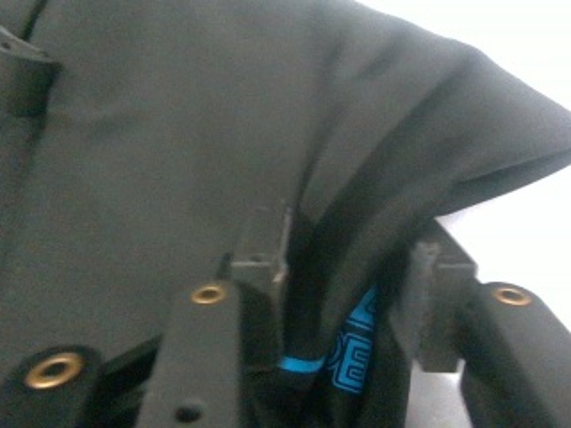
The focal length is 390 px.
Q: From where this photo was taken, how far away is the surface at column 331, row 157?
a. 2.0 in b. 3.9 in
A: b
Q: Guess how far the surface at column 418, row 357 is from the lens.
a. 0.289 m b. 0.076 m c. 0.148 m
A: b
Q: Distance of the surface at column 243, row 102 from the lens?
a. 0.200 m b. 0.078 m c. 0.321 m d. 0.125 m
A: d
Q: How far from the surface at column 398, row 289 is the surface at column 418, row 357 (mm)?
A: 15 mm
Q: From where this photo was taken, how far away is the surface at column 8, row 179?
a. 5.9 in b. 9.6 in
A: a
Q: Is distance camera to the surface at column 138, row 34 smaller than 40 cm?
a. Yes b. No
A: a
